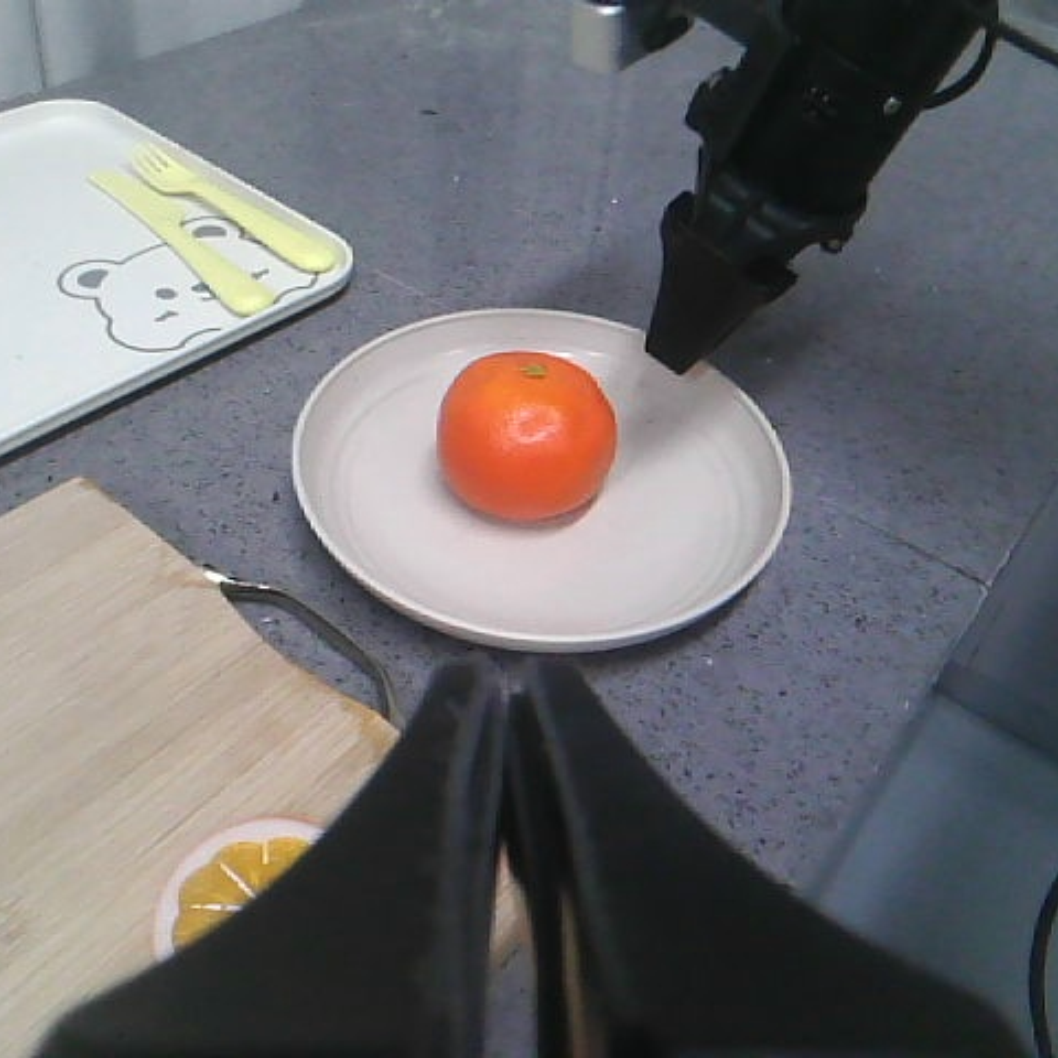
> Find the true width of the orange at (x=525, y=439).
0.070 m or so.
